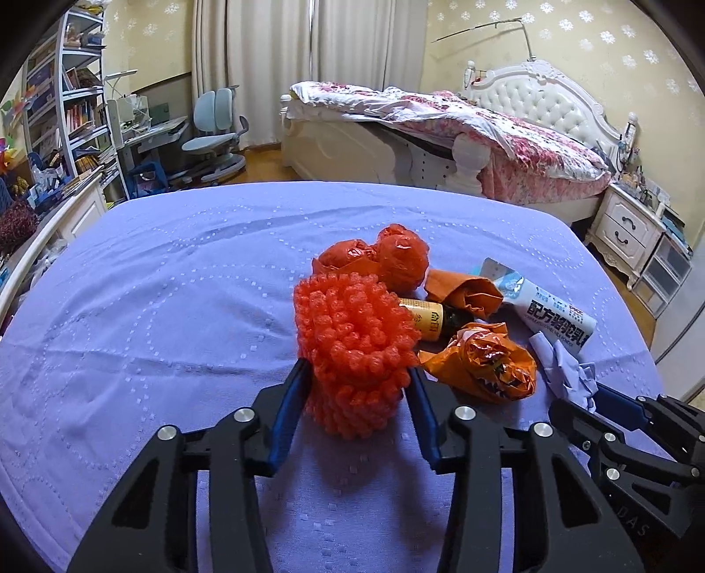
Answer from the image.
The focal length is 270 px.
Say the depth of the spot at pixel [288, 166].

79.7 in

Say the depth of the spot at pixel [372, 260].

6.1 in

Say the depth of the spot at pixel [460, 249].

9.2 in

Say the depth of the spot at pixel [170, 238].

9.4 in

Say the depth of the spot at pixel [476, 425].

2.7 in

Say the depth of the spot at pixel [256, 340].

6.2 in

